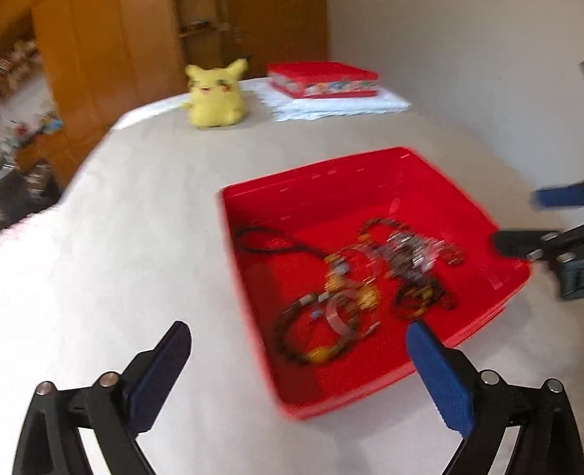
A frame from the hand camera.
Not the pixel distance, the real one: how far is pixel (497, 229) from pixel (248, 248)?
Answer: ~26.9cm
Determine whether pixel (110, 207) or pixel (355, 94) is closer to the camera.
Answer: Pixel (110, 207)
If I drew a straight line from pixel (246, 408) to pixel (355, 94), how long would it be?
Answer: ~69.8cm
